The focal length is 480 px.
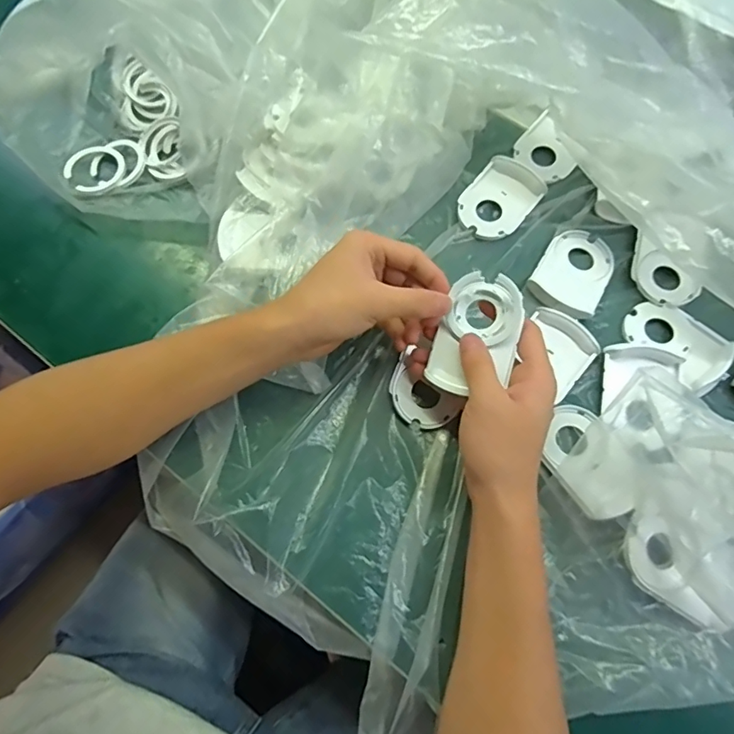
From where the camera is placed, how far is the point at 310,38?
0.441 metres

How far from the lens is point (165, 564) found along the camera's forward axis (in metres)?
0.503

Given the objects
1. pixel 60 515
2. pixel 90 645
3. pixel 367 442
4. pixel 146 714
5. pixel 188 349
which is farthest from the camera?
pixel 60 515

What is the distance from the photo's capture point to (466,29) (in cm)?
31.7

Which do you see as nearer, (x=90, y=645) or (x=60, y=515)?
(x=90, y=645)

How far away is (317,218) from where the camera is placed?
388 millimetres

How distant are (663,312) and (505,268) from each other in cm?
13.4

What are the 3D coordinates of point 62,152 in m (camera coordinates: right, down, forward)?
(-0.273, -0.192, 0.433)

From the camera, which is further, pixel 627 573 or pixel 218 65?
pixel 218 65

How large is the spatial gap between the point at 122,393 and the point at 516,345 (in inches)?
10.25

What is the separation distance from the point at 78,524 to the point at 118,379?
93.8 centimetres

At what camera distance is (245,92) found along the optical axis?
407mm

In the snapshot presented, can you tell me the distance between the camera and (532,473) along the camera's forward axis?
0.303 metres

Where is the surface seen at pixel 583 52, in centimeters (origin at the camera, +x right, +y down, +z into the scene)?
(15.3, -22.2, 34.1)

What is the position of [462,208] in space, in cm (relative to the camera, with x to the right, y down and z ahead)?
(8.5, -14.2, 43.3)

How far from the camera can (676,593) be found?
1.050 ft

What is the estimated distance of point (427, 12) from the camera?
0.325 metres

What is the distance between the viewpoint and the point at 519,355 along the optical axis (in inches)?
12.93

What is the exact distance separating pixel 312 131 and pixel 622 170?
0.923 ft

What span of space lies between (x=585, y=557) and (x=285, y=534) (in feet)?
0.662

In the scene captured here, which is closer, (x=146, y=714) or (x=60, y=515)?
(x=146, y=714)

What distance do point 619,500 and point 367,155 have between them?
1.027 ft

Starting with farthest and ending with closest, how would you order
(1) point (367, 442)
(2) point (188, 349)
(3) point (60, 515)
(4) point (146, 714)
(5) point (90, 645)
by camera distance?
(3) point (60, 515), (5) point (90, 645), (4) point (146, 714), (1) point (367, 442), (2) point (188, 349)
